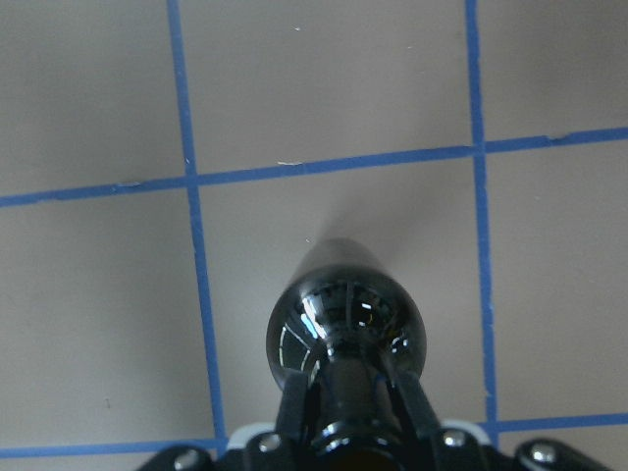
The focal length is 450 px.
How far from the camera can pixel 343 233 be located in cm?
38.5

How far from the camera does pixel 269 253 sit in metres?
0.39

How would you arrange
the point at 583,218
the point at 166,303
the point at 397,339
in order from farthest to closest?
the point at 166,303, the point at 583,218, the point at 397,339

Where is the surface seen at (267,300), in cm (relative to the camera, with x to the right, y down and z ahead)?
(-4.6, 6.0, 39.6)

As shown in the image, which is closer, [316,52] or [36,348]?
[316,52]

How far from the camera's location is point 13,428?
0.43 m

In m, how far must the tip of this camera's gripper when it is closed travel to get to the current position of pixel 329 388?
0.02

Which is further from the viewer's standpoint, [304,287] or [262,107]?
[262,107]

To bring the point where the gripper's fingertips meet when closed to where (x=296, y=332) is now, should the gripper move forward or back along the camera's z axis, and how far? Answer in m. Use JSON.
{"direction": "forward", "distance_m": 0.041}

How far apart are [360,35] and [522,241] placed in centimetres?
21.5

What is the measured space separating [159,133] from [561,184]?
338 mm

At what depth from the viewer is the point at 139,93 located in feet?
1.27

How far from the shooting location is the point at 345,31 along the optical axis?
14.50 inches

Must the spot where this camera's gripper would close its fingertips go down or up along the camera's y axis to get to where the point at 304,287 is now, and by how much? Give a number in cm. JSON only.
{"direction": "up", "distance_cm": 3.4}

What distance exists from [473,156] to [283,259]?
0.18 m

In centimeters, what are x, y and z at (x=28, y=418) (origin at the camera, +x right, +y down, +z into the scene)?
(-27.5, 17.6, 42.6)

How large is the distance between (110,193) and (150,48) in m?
0.13

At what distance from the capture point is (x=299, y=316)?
202 mm

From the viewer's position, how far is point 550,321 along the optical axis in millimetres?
378

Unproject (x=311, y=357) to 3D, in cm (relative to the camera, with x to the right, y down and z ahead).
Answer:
(-0.3, 5.1, 18.5)

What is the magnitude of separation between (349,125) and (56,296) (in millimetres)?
305

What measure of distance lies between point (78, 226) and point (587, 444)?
483mm

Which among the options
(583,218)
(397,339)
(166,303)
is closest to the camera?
(397,339)

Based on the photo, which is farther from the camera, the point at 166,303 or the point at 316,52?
the point at 166,303

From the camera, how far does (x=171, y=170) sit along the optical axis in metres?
0.39

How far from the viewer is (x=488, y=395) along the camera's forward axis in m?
0.39

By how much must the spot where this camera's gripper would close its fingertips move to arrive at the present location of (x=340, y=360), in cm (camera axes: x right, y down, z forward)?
(-0.3, -1.5, 0.1)
